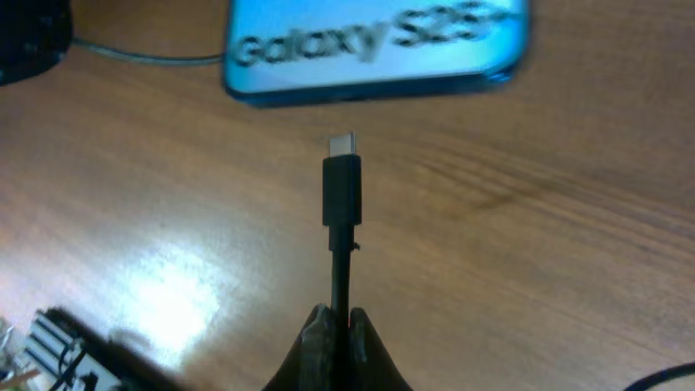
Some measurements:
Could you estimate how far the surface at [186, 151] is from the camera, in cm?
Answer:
About 42.4 cm from the camera.
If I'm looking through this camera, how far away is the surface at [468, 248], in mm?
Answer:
Roughly 302 mm from the viewpoint.
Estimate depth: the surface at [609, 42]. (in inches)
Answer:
The surface at [609, 42] sits about 11.2 in away.
